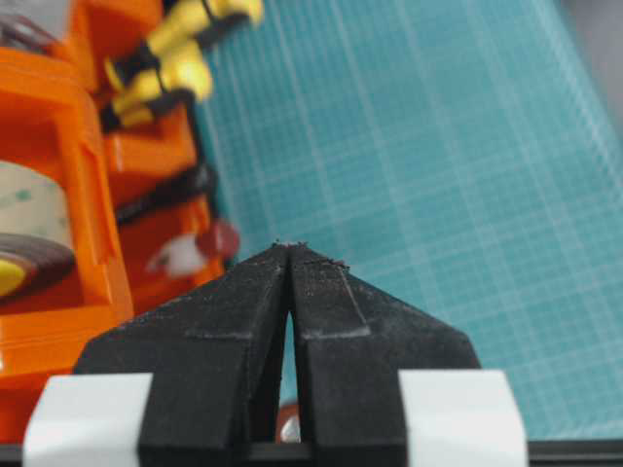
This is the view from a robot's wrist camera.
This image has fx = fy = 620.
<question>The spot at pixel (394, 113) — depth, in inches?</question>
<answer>19.2 in</answer>
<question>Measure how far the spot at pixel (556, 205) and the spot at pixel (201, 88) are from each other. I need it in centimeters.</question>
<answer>26.3 cm</answer>
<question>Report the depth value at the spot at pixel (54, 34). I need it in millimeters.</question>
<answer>272 mm</answer>
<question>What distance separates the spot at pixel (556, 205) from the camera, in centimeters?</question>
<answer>43.7 cm</answer>
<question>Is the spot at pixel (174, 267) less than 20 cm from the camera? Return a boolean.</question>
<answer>false</answer>
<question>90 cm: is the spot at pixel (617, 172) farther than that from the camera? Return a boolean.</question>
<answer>false</answer>
